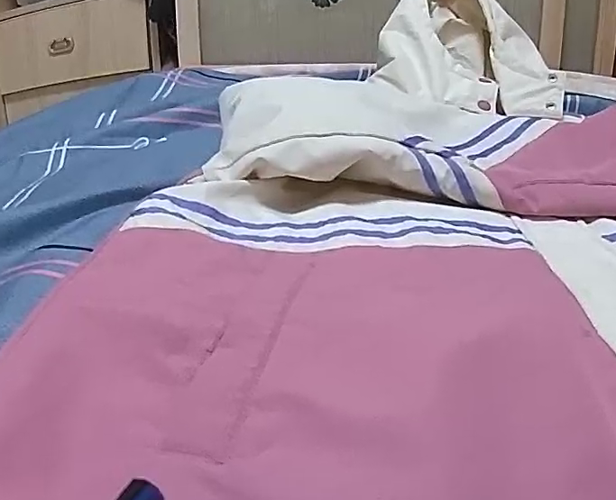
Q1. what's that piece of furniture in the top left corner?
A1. a wooden cabinet with a drawer

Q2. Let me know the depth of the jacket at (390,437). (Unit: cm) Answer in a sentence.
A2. The distance from the camera to the jacket at (390,437) is 16.4 cm.

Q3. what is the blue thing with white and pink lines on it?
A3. a bed cover or sheet

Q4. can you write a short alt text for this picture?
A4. a pink and white jacket with purple stripes lies spread out on a bed.

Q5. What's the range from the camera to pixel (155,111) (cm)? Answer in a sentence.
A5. The distance between the lens and pixel (155,111) is 65.5 cm.

